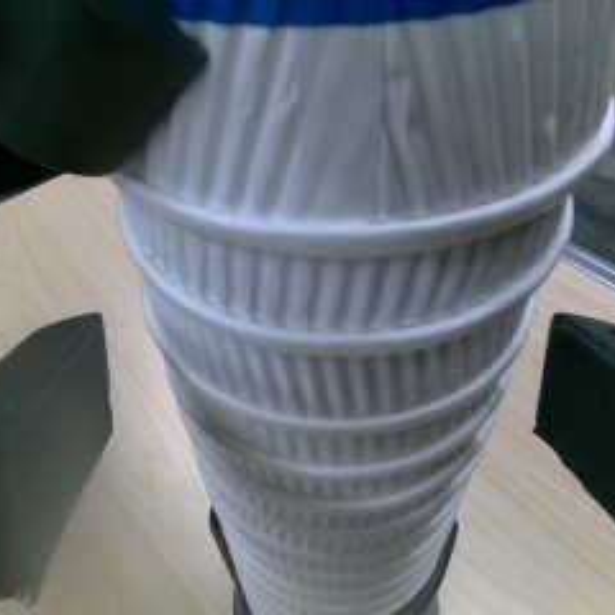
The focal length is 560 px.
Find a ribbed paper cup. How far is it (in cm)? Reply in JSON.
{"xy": [377, 121], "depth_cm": 5.7}
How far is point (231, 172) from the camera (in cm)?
6.3
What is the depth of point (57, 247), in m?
0.513
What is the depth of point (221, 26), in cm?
5.3
